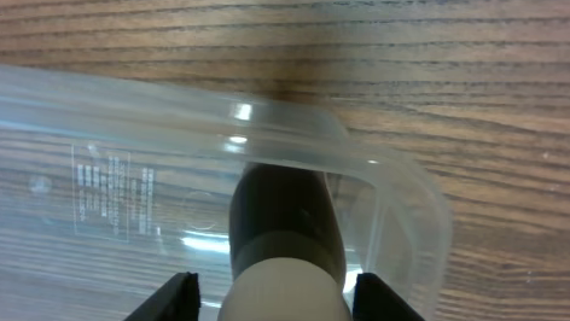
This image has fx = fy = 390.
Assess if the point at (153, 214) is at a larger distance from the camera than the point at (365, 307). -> Yes
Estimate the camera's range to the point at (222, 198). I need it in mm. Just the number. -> 191
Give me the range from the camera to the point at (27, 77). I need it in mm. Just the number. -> 179
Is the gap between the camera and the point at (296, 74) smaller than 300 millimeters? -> Yes
